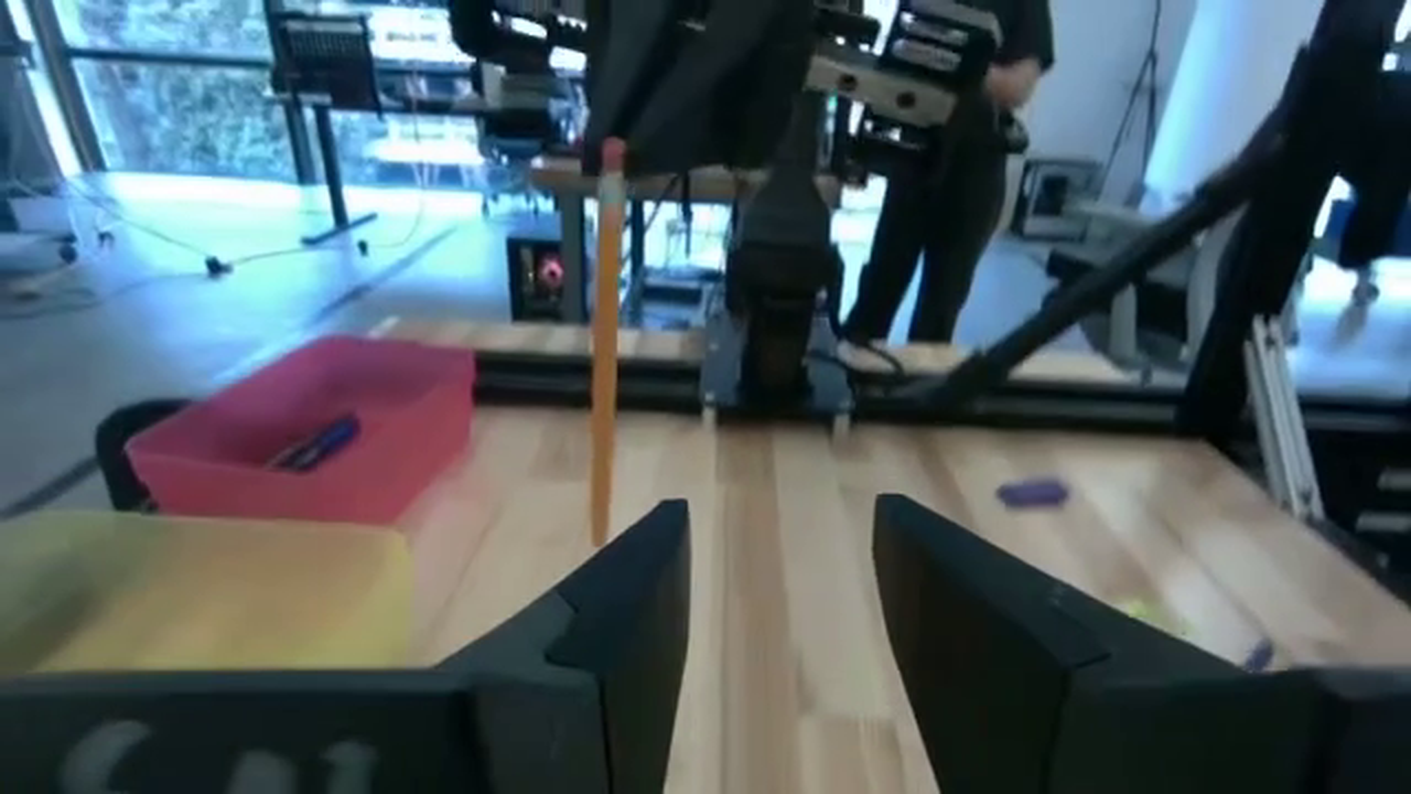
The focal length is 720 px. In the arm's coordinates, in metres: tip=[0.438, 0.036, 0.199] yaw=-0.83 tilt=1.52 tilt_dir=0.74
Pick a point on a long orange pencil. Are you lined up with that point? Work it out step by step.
Long orange pencil: at (614, 151)
Going straight down, the gripper lands: below the image
Gap right in the image ≈ -0.039 m
Gap up in the image ≈ 0.103 m
Image right, in the arm's axes = (cos(yaw), sin(yaw)) = (cos(-0.83), sin(-0.83)) = (0.675, -0.738)
Image up, in the arm's axes = (-sin(yaw), cos(yaw)) = (0.738, 0.675)
Move = gap right · image right + gap up · image up = -0.039 · (0.675, -0.738) + 0.103 · (0.738, 0.675) = (0.050, 0.098) m
Goal = tip + move = (0.438, 0.036) + (0.050, 0.098) = (0.488, 0.134) m
Length of the move = √(0.050² + 0.098²) = 0.110 m
Lined up (within 0.02 m)? 0.110 ≥ 0.02, so no
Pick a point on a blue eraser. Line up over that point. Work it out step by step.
Blue eraser: at (1041, 492)
Going straight down, the gripper lands: below the image
Gap right in the image ≈ 0.227 m
Gap up in the image ≈ 0.343 m
Image right, in the arm's axes = (cos(yaw), sin(yaw)) = (cos(-0.83), sin(-0.83)) = (0.675, -0.738)
Image up, in the arm's axes = (-sin(yaw), cos(yaw)) = (0.738, 0.675)
Move = gap right · image right + gap up · image up = 0.227 · (0.675, -0.738) + 0.343 · (0.738, 0.675) = (0.406, 0.064) m
Goal = tip + move = (0.438, 0.036) + (0.406, 0.064) = (0.844, 0.100) m
Length of the move = √(0.406² + 0.064²) = 0.411 m
Lined up already (within 0.02 m)? 0.411 ≥ 0.02, so no
